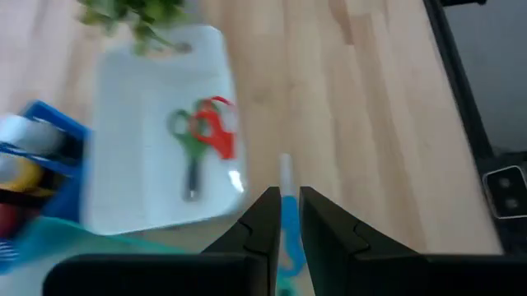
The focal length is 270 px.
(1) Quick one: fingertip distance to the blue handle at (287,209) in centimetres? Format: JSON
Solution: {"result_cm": 18.3}
